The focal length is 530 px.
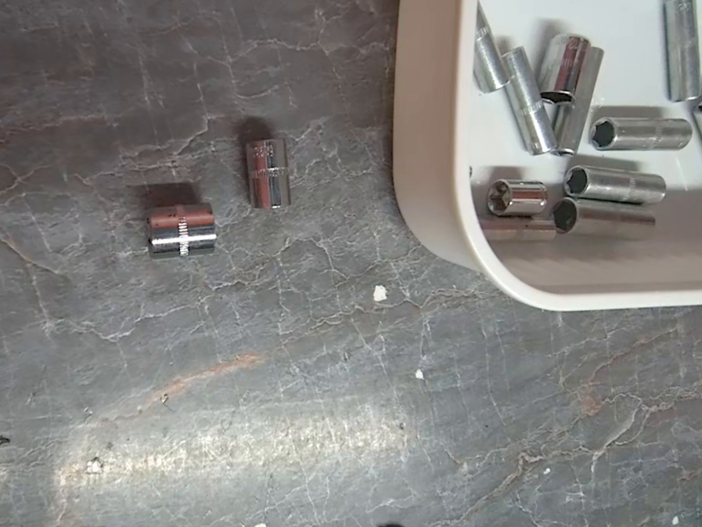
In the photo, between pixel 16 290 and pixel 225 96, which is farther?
pixel 225 96

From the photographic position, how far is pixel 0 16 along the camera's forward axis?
0.559 ft

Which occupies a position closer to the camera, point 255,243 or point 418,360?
point 255,243

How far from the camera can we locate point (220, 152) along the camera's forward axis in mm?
213

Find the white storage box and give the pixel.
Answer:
(428, 113)

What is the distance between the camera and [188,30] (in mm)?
202

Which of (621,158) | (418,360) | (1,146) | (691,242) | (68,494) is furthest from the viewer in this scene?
(691,242)

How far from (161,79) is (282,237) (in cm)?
8.0

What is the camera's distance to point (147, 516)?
0.709 ft

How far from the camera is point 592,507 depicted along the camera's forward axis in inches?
12.94

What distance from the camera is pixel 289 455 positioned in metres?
0.243

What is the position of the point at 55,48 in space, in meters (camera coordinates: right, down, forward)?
(-0.112, -0.077, 0.180)

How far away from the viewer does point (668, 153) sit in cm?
31.7

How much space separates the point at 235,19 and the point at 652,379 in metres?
0.289

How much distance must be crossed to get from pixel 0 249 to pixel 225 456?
0.126 meters

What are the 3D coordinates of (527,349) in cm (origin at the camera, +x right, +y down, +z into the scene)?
(8.5, 4.1, 29.6)

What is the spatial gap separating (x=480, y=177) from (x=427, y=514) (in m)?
0.158

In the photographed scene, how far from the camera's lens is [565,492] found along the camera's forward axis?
31.9 cm
